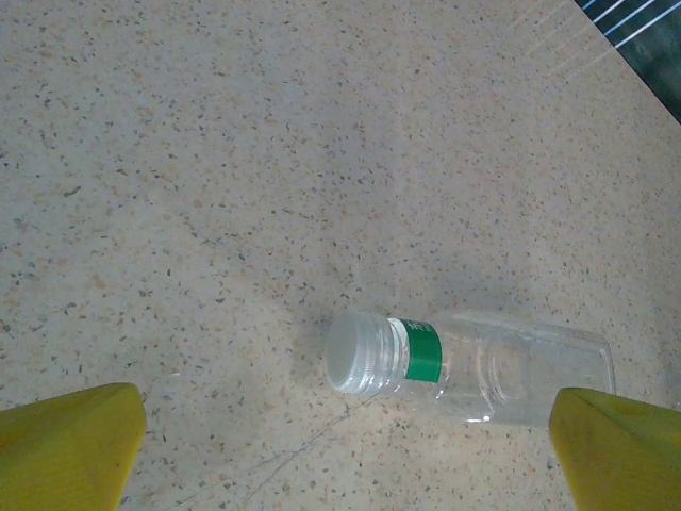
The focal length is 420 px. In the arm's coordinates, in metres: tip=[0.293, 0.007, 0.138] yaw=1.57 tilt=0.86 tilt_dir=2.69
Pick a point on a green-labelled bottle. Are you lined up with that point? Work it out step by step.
Green-labelled bottle: at (468, 367)
Where the gripper would land, going straight down: (230, 388)
Offset right in the image ≈ 0.105 m
Offset up in the image ≈ 0.010 m
Image right, in the arm's axes = (cos(yaw), sin(yaw)) = (cos(1.57), sin(1.57)) = (0.001, 1.000)
Image up, in the arm's axes = (-sin(yaw), cos(yaw)) = (-1.000, 0.001)
Move = offset right × image right + offset up × image up = 0.105 × (0.001, 1.000) + 0.010 × (-1.000, 0.001) = (-0.010, 0.105) m
Goal = tip + move = (0.293, 0.007) + (-0.010, 0.105) = (0.283, 0.112) m
Length of the move = √((-0.010)² + 0.105²) = 0.105 m
Lined up (within 0.02 m)? 0.105 ≥ 0.02, so no
